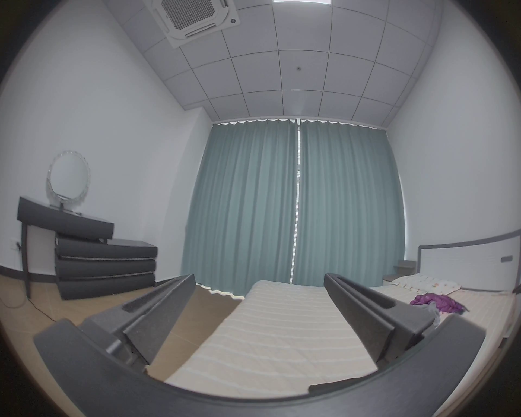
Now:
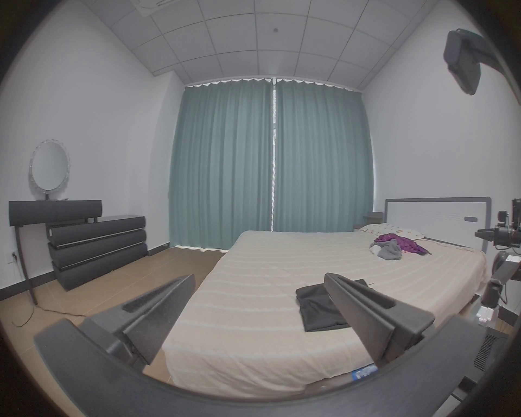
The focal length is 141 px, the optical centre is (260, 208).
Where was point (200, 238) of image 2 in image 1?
[211, 279]
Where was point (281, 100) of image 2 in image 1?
[306, 140]
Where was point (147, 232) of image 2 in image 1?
[157, 263]
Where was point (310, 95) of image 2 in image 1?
[335, 135]
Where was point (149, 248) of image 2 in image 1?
[157, 280]
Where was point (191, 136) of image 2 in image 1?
[215, 173]
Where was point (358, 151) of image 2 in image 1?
[386, 192]
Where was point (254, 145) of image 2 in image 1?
[277, 187]
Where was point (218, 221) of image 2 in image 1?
[233, 263]
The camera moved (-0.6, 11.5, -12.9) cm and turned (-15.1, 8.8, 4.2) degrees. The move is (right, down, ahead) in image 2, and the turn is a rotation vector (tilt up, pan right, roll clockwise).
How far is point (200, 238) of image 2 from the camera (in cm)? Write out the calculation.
In image 1: (211, 279)
Lens distortion: too large to triangulate
Depth by eye: about 204.2 cm
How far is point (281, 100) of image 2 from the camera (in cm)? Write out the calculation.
In image 1: (306, 140)
Lens distortion: too large to triangulate
Depth by eye: about 189.0 cm
